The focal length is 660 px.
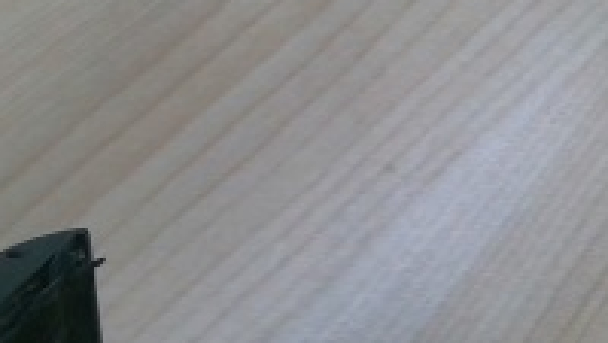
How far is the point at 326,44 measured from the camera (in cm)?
17.4

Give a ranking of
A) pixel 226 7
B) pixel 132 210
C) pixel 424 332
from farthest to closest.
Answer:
pixel 226 7 → pixel 132 210 → pixel 424 332

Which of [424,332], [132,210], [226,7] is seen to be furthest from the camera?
[226,7]

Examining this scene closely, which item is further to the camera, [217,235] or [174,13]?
[174,13]

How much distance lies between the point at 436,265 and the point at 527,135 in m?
0.040

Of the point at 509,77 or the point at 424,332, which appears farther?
the point at 509,77

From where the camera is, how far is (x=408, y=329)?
0.140 metres

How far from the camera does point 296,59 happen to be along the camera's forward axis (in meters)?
0.173

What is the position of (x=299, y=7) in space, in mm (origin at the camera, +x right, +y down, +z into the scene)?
(-1, -44, 180)

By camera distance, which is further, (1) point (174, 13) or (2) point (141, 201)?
(1) point (174, 13)

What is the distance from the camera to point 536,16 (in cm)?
17.0

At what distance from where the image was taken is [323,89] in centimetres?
16.8

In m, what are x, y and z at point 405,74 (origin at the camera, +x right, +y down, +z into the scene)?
(0.026, -0.024, 0.167)

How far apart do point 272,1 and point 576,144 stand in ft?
0.285

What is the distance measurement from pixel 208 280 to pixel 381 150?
2.02 inches

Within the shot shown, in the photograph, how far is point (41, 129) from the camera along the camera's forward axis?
173mm

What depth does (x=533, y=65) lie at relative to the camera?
0.540 feet

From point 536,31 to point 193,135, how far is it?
91 mm

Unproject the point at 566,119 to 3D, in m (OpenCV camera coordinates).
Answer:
(0.063, -0.012, 0.157)

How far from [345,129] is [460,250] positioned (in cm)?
4.1

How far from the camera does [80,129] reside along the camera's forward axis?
0.562 ft

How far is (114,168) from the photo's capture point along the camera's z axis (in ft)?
0.542
